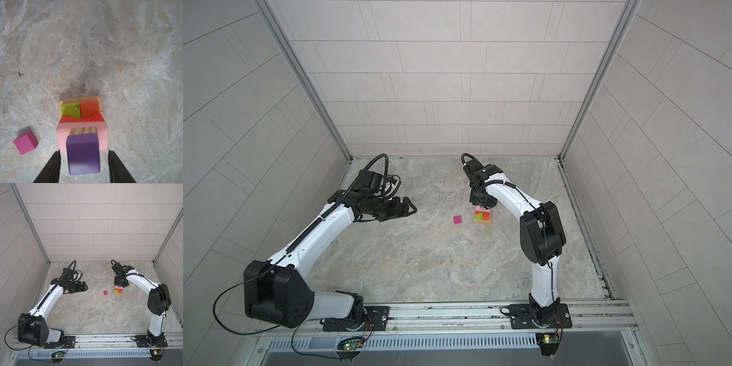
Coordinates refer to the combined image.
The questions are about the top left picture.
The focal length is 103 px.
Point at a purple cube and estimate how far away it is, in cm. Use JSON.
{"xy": [83, 159], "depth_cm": 9.2}
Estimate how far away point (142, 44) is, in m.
0.176
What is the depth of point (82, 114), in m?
0.163
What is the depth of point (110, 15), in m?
0.167
